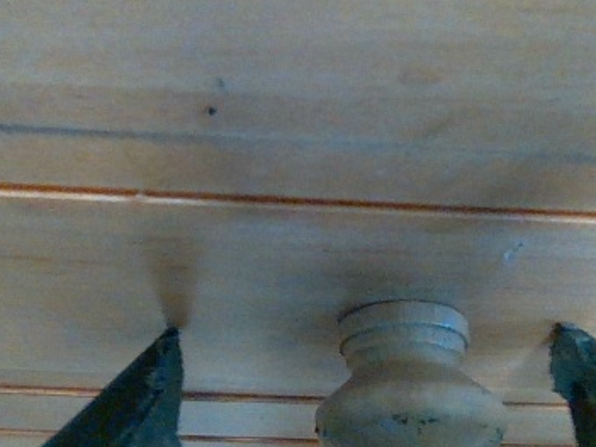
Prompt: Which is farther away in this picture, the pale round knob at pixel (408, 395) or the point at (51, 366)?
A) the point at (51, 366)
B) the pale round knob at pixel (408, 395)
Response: A

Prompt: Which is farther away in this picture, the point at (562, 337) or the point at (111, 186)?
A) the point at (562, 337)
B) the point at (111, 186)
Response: A

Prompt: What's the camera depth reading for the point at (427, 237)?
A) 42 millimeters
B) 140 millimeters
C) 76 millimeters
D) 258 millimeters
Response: C

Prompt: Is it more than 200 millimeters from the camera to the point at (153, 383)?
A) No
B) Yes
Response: A

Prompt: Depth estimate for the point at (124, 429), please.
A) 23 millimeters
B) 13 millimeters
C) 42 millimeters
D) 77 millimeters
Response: D

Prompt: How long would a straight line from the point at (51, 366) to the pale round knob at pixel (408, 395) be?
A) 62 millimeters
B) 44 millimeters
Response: A

